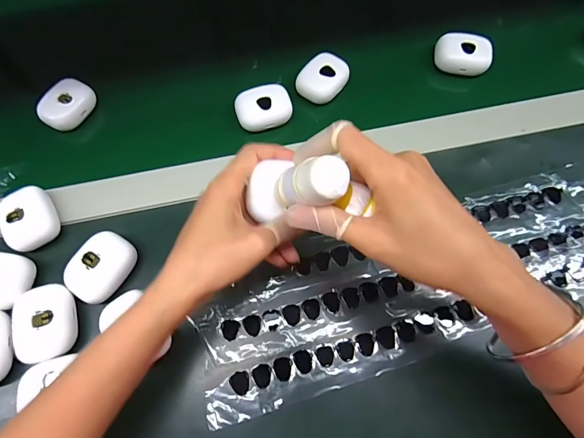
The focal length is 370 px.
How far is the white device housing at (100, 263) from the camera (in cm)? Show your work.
Opposite edges: (126, 239), (75, 296)
Physical span: about 6.8 cm
Apparent span = sqrt((126 - 75)^2 + (296 - 239)^2) = 76 px
Distance from the camera = focal length * physical span / apparent span = 370 * 6.8 / 76 = 33.1 cm
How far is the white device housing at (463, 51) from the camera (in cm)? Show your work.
Opposite edges: (433, 54), (493, 54)
Physical span: about 6.7 cm
Apparent span = 493 - 433 = 60 px
Distance from the camera = focal length * physical span / apparent span = 370 * 6.7 / 60 = 41.3 cm
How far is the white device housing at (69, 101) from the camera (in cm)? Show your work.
Opposite edges: (46, 124), (86, 84)
Physical span: about 6.4 cm
Apparent span = sqrt((86 - 46)^2 + (124 - 84)^2) = 57 px
Distance from the camera = focal length * physical span / apparent span = 370 * 6.4 / 57 = 41.5 cm
